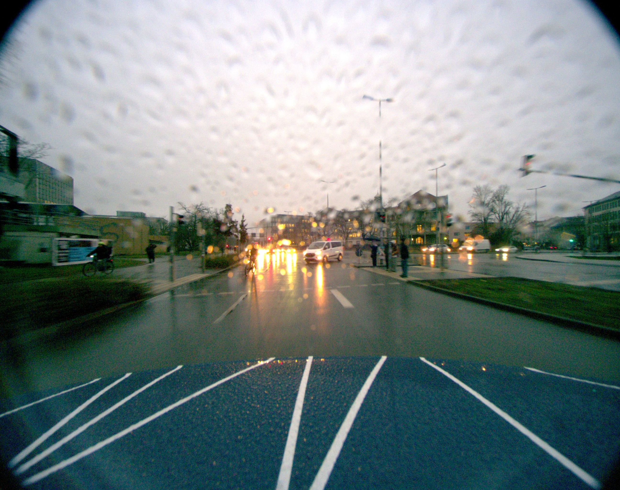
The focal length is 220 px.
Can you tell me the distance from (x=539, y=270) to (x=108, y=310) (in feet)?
62.7

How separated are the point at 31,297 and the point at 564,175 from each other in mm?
22851

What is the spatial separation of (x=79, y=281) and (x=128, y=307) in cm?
129

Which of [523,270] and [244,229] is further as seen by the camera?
[244,229]

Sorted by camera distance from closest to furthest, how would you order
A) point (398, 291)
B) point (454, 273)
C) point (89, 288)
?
point (89, 288) → point (398, 291) → point (454, 273)

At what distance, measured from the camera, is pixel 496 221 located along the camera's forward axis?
2590 inches

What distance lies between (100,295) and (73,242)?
13.5m

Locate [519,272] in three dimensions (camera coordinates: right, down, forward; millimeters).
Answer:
(10906, 1329, 11396)

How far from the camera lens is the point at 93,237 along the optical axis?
58.6 feet

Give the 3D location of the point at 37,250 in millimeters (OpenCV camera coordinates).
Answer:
(-17576, 217, 13964)

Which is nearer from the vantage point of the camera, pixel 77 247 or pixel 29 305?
pixel 29 305

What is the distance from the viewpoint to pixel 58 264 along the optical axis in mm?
13394

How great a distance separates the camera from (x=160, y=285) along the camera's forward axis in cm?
964

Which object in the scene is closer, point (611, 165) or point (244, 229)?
point (611, 165)

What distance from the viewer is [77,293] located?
17.6 ft

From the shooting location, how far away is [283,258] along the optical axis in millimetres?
28716

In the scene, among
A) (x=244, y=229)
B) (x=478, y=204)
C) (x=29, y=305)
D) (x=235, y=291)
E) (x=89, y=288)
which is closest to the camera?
(x=29, y=305)

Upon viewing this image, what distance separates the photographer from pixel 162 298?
7.42 m

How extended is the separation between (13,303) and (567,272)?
792 inches

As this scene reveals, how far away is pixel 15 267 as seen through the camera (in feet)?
42.1

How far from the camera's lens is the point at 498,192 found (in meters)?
72.3

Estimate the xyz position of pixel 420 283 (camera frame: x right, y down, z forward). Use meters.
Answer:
(4.16, 1.38, 8.29)

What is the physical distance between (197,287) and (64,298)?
4770 millimetres
